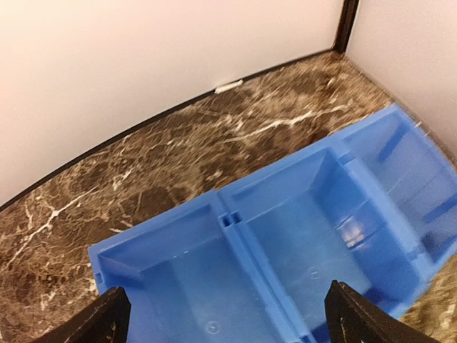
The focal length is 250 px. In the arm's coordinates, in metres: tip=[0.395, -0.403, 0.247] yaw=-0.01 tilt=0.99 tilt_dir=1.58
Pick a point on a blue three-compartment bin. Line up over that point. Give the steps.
Blue three-compartment bin: at (188, 271)
Going straight down, the gripper lands at: (233, 309)
Error right in the image ≈ -0.060 m
Error up in the image ≈ 0.051 m
Image right, in the arm's axes = (cos(yaw), sin(yaw)) = (cos(-0.01), sin(-0.01)) = (1.000, -0.010)
Image up, in the arm's axes = (-sin(yaw), cos(yaw)) = (0.010, 1.000)
Move = error right * image right + error up * image up = -0.060 * (1.000, -0.010) + 0.051 * (0.010, 1.000) = (-0.059, 0.052) m
Goal = tip + move = (0.395, -0.403) + (-0.059, 0.052) = (0.336, -0.351) m
Distance to move = sqrt((-0.059)^2 + 0.052^2) = 0.079 m
Lined up before moving (within 0.02 m)? 0.079 >= 0.02, so no
